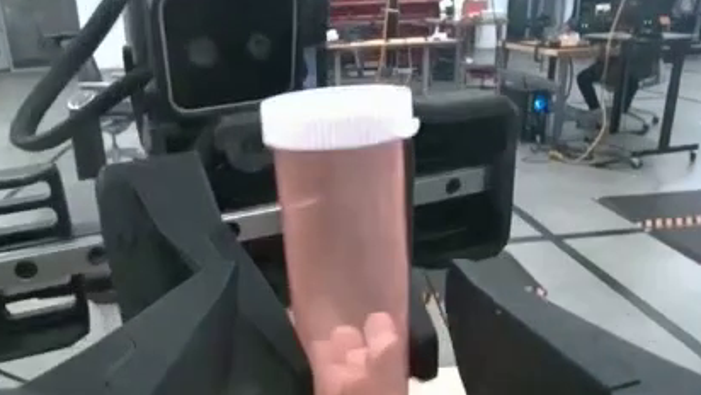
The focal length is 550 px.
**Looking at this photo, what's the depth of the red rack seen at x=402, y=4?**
215.1 in

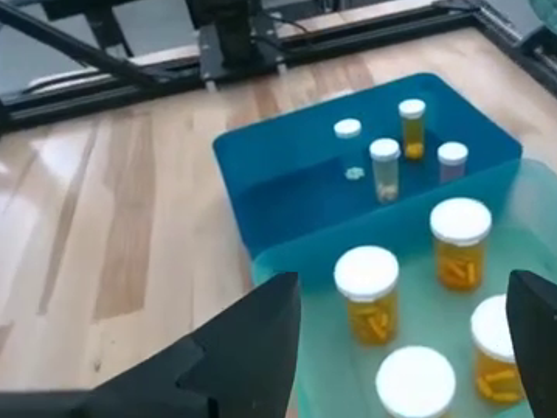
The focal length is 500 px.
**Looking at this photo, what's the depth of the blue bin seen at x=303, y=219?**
20.0 in

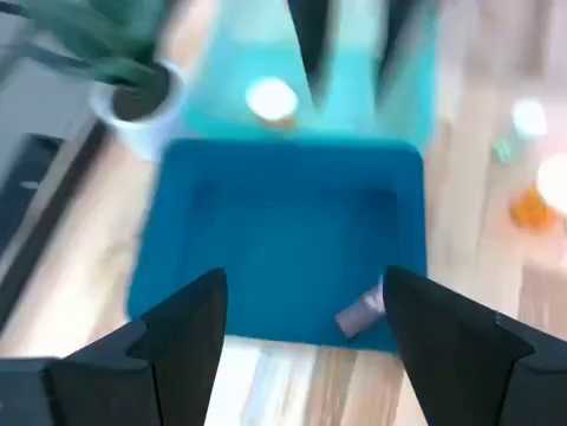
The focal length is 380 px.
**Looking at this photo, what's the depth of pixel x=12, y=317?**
16.1 in

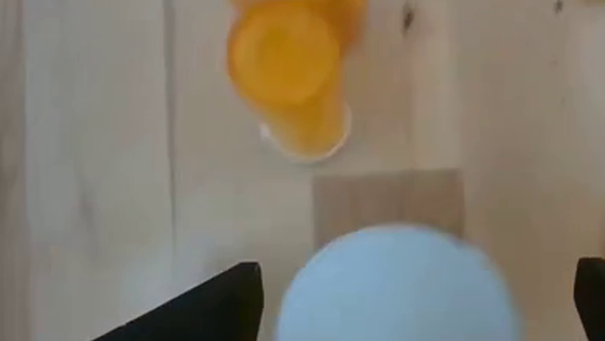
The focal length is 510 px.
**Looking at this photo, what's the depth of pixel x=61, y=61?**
6.9 in

